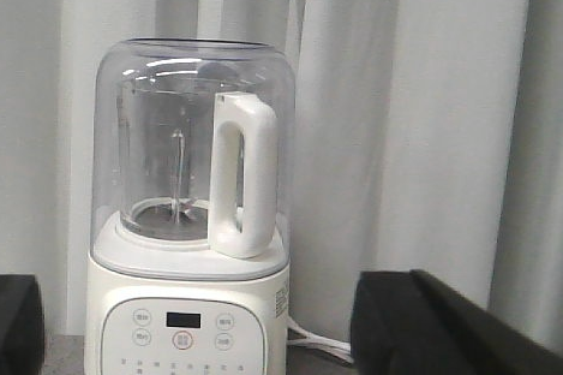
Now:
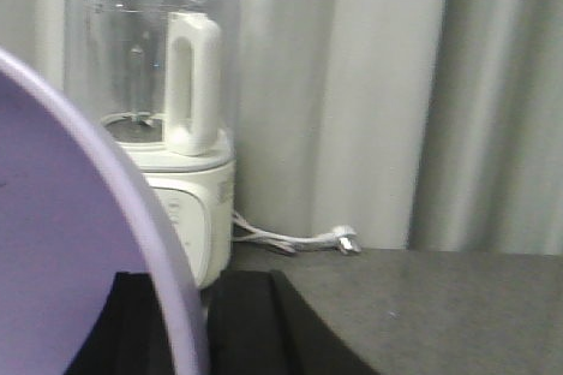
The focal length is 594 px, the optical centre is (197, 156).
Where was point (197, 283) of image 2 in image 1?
out of view
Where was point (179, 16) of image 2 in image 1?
[227, 98]
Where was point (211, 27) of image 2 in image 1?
[266, 111]
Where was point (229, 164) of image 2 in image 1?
[286, 267]
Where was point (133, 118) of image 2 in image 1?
[170, 206]
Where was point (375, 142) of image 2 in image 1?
[442, 231]
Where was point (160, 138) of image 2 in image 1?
[203, 235]
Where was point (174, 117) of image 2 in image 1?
[221, 211]
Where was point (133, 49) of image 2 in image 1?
[173, 135]
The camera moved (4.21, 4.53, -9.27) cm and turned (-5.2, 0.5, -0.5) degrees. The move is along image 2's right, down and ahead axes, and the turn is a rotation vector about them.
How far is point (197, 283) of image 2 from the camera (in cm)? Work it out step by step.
Match in image 1: out of view, so can't triangulate
Depth ≈ 64.4 cm
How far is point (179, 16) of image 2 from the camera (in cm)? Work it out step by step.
Match in image 1: (227, 98)
Lens distortion: small
With the camera's turn undone = (227, 98) rotated by (5.2, -0.5, 0.5) degrees = (223, 43)
Disparity in x = 223 − 179 = 44 px
Pixels from centre = 223 − 197 = 26 px
Depth = (focal length × move right − pixels from centre × move ahead) ÷ disparity = (594 × 4.21 − 26 × (-9.27)) ÷ 44 = (2500.74 − (-241.02)) ÷ 44 = 2741.76 ÷ 44 = 62.3 cm
